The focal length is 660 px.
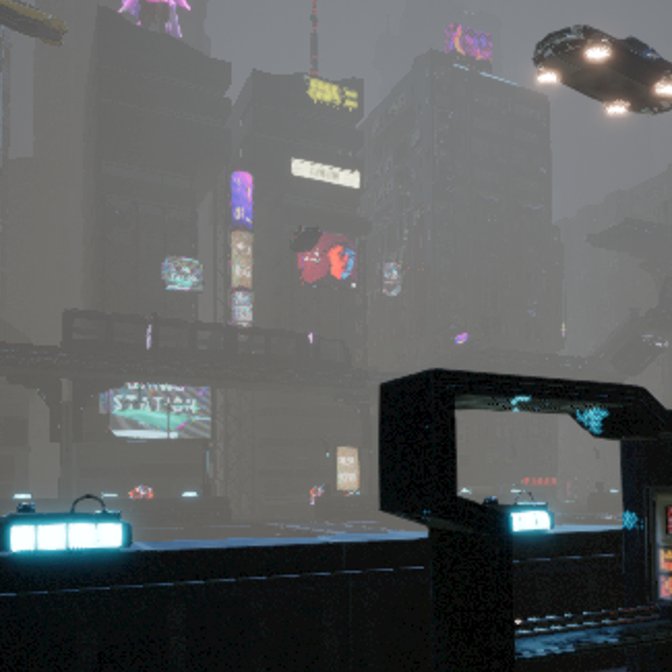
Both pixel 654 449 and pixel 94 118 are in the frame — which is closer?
pixel 654 449

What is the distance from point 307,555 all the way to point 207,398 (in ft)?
177

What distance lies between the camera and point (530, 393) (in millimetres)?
7028

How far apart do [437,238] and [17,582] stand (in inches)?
2750

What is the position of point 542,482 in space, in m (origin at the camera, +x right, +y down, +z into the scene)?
(24.03, 17.41, 75.48)

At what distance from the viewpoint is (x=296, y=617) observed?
717 cm

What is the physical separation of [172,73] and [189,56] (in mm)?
2153

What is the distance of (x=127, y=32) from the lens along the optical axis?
2557 inches

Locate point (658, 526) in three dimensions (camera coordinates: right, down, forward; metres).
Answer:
(4.40, 2.63, 8.76)

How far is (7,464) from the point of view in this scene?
56093 mm

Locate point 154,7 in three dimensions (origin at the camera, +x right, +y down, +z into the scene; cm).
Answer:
(-1685, -2927, 6751)

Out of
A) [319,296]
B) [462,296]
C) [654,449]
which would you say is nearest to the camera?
[654,449]

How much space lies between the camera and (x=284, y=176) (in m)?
68.8

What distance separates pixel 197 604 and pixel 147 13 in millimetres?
70803

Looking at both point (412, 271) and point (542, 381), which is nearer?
point (542, 381)

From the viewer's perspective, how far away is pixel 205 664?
6633 mm

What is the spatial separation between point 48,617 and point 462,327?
234ft

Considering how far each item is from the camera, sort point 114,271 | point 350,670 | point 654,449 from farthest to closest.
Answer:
point 114,271 → point 654,449 → point 350,670

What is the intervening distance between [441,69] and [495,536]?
7919 centimetres

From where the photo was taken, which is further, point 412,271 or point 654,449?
point 412,271

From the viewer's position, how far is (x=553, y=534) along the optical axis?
917cm

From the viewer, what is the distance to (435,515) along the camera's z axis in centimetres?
622

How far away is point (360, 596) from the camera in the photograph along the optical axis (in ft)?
24.8
